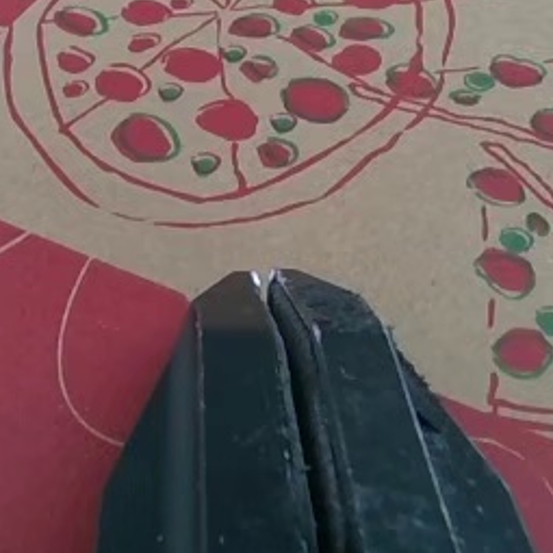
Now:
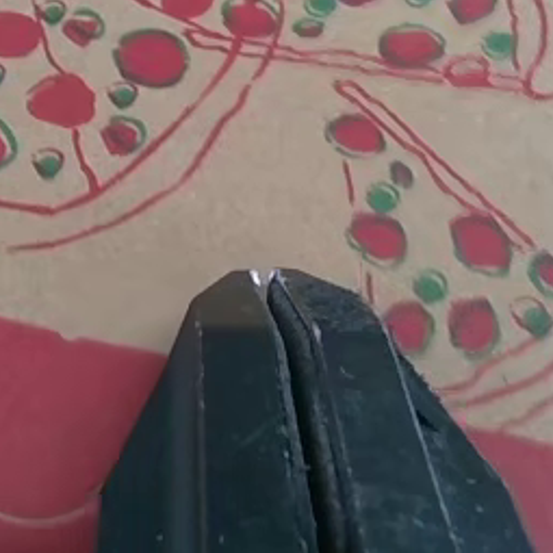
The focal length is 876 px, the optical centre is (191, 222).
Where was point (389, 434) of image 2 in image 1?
on the gripper
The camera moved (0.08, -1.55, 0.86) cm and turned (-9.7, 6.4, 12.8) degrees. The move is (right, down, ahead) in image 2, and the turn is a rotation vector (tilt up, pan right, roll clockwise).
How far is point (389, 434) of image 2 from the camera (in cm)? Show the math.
Same point in image 1: it moves with the camera, so can't triangulate
Depth ≈ 6.6 cm
